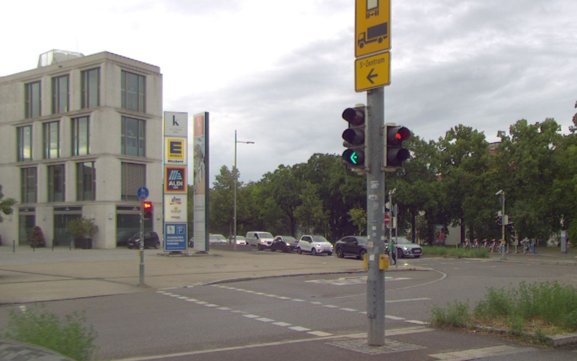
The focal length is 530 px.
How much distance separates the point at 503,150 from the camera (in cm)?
6427

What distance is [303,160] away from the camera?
241 ft

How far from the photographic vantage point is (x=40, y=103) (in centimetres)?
5139

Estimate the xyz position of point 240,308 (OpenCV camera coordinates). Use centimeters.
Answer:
(-107, 270, 1161)

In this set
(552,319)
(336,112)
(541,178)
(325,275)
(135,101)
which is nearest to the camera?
(336,112)

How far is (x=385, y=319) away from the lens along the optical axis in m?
9.63

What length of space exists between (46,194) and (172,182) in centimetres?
2007

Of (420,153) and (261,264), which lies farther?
(420,153)

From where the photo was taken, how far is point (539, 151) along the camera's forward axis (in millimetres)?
51030

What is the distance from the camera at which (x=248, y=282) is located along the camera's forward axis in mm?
17613

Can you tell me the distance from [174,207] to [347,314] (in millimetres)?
28674

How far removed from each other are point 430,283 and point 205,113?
24630mm

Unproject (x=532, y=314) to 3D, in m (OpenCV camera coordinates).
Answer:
(4.00, 2.11, 8.59)

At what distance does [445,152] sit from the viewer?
232 feet

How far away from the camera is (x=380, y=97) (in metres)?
7.49

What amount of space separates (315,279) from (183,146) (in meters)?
21.8

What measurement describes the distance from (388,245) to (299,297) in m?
19.7

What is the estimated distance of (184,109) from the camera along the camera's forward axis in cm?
3804

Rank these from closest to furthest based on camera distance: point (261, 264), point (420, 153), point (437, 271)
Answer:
point (437, 271)
point (261, 264)
point (420, 153)

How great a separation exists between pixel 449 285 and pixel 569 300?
25.4ft

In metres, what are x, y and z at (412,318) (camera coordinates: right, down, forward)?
(2.32, 2.47, 9.78)

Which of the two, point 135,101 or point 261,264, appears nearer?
point 261,264

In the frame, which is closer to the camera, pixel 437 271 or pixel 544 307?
pixel 544 307
